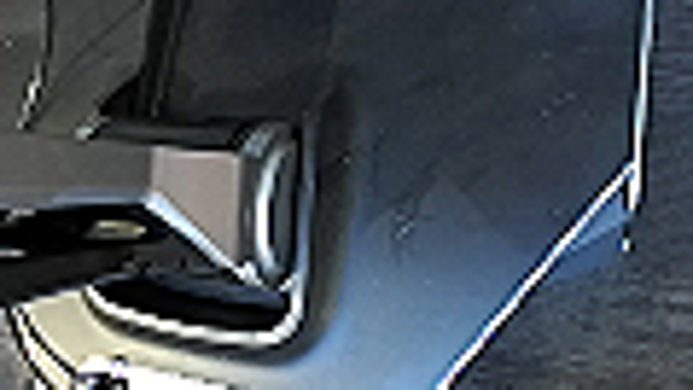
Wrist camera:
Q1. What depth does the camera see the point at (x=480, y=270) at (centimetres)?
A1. 38.8 cm

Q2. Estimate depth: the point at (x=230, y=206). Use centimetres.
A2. 32.1 cm

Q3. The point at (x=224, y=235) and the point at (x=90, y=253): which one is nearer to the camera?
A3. The point at (x=90, y=253)

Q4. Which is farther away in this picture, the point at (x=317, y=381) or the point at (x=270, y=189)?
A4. The point at (x=317, y=381)

